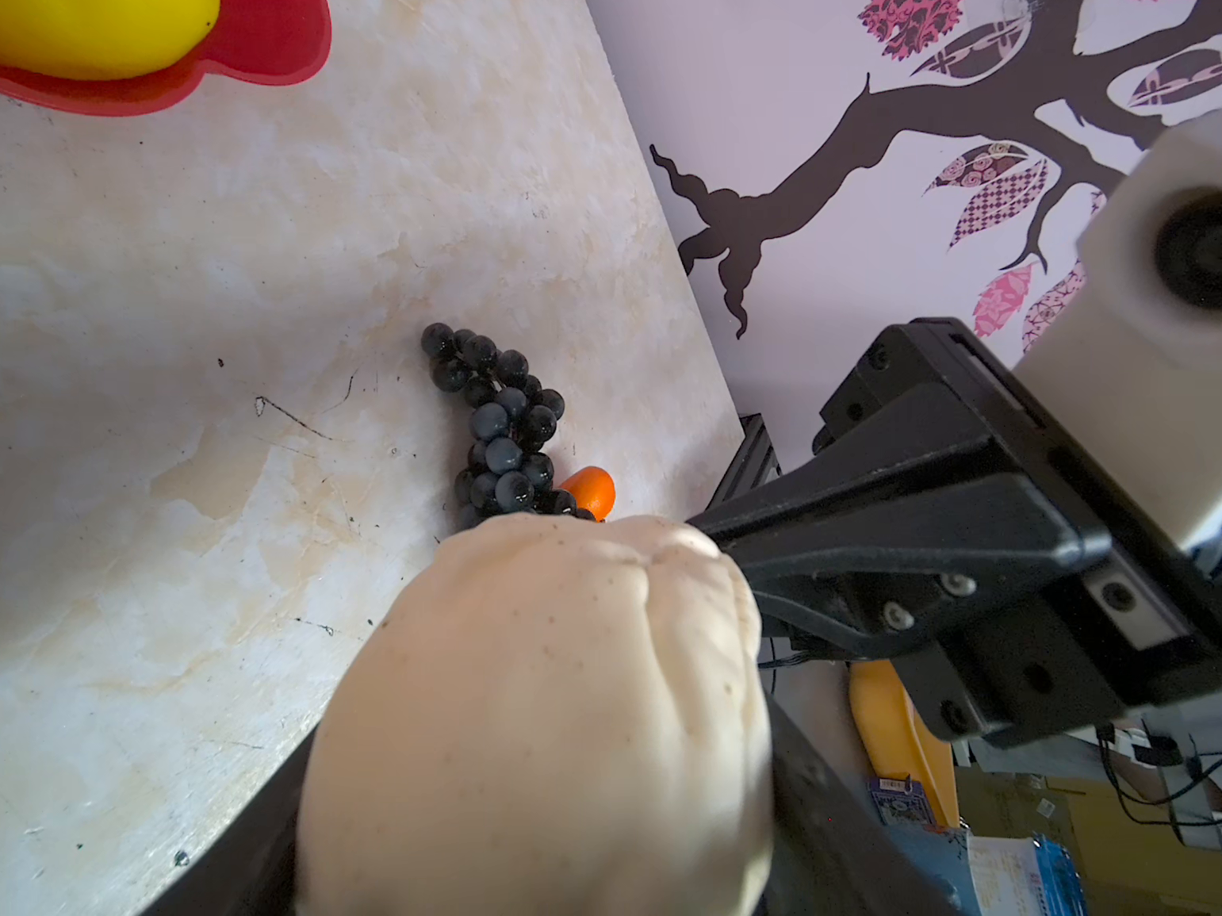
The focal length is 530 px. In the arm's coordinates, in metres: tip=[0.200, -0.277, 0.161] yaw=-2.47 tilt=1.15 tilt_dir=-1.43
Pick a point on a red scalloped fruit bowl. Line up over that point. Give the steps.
Red scalloped fruit bowl: at (268, 41)
Where the gripper would land: (221, 706)
Error right in the image ≈ -0.054 m (measured in the arm's xy plane; from this camera angle, the point appears right of the landing spot)
Error up in the image ≈ 0.228 m
Image right, in the arm's axes = (cos(yaw), sin(yaw)) = (cos(-2.47), sin(-2.47)) = (-0.783, -0.622)
Image up, in the arm's axes = (-sin(yaw), cos(yaw)) = (0.622, -0.783)
Move = error right × image right + error up × image up = -0.054 × (-0.783, -0.622) + 0.228 × (0.622, -0.783) = (0.184, -0.145) m
Goal = tip + move = (0.200, -0.277) + (0.184, -0.145) = (0.384, -0.422) m
Length of the move = √(0.184² + (-0.145)²) = 0.234 m
Lined up before the move (within 0.02 m)? 0.234 ≥ 0.02, so no
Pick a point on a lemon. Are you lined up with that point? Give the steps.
Lemon: at (83, 21)
Where the gripper would land: (221, 706)
Error right in the image ≈ -0.098 m
Error up in the image ≈ 0.157 m
Image right, in the arm's axes = (cos(yaw), sin(yaw)) = (cos(-2.47), sin(-2.47)) = (-0.783, -0.622)
Image up, in the arm's axes = (-sin(yaw), cos(yaw)) = (0.622, -0.783)
Move = error right × image right + error up × image up = -0.098 × (-0.783, -0.622) + 0.157 × (0.622, -0.783) = (0.174, -0.062) m
Goal = tip + move = (0.200, -0.277) + (0.174, -0.062) = (0.374, -0.339) m
Length of the move = √(0.174² + (-0.062)²) = 0.185 m
Lined up (within 0.02 m)? 0.185 ≥ 0.02, so no
